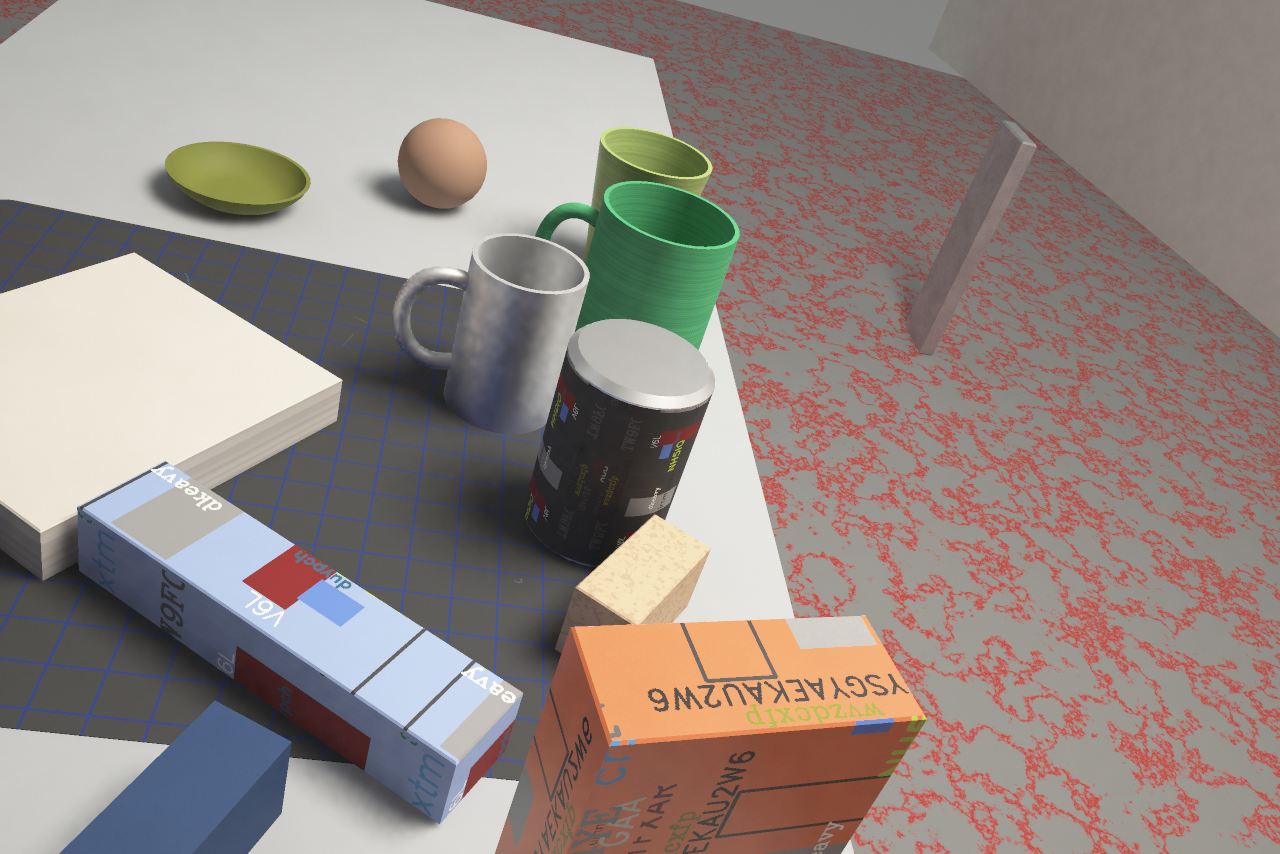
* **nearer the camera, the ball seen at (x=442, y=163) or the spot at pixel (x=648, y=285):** the spot at pixel (x=648, y=285)
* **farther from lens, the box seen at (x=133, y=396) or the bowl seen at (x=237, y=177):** the bowl
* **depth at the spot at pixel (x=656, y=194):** 72 cm
